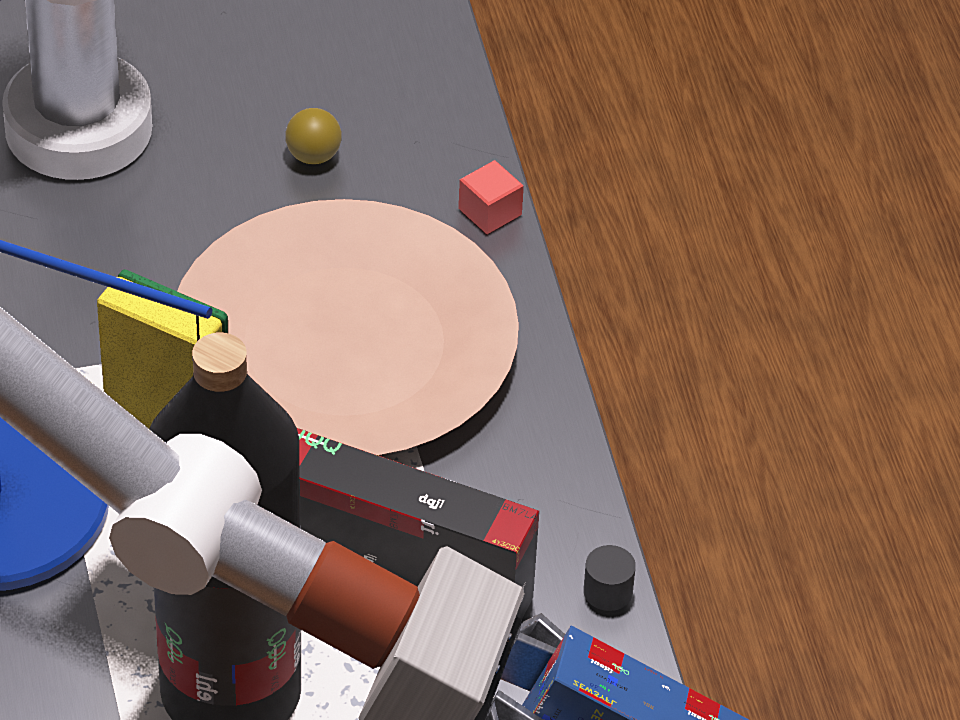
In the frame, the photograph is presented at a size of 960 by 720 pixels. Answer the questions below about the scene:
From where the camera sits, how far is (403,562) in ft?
7.147

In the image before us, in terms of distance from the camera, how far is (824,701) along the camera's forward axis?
3022mm

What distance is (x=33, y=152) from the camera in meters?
2.437

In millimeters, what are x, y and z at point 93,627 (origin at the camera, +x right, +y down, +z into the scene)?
(-243, 169, 2190)

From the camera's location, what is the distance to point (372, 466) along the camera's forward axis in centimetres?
216.8

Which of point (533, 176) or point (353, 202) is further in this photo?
point (533, 176)

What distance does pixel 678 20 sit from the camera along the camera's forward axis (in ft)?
11.798

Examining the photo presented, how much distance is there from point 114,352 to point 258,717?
0.793 feet

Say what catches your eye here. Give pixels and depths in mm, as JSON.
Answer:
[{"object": "cap", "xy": [609, 577], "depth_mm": 2195}, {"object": "plate", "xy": [363, 318], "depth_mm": 2366}]

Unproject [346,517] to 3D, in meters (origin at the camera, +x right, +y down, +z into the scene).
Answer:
(-0.083, 0.098, 2.169)

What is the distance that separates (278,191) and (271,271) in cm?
8.6

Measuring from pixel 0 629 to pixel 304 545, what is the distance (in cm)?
47.2

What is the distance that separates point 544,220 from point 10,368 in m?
1.686

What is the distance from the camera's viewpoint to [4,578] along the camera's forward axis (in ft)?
7.206

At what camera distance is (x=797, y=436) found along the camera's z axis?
3.223m

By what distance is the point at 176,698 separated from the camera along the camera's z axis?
83.44 inches

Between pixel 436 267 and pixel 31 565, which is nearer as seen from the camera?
pixel 31 565

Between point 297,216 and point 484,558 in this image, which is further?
point 297,216
